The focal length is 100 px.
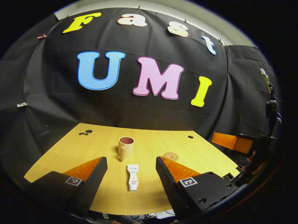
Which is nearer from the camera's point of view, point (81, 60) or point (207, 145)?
point (81, 60)

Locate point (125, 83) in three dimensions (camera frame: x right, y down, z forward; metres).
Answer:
(-0.156, -0.219, 0.636)

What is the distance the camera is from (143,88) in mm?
673

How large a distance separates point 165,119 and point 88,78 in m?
0.694

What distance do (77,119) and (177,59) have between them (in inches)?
37.30

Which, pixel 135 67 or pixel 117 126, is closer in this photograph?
pixel 135 67

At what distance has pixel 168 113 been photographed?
2.660 ft

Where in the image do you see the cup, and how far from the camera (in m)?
(125, 147), 0.427 m

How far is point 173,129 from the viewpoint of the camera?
914 mm

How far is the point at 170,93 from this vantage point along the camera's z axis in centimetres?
72.5

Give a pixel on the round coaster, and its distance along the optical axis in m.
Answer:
(171,156), 0.525 m

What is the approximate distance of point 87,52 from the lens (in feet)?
1.489

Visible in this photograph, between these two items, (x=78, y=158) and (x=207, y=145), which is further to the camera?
(x=207, y=145)

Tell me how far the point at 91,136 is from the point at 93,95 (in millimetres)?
326

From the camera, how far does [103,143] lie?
0.525 metres

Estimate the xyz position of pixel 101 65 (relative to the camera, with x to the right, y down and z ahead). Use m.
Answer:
(-0.300, -0.352, 0.535)

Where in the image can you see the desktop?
[74,149]

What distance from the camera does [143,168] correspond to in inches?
15.20

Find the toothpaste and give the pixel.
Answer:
(133,177)

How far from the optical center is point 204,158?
50.9 cm

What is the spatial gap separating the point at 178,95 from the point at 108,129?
629 millimetres
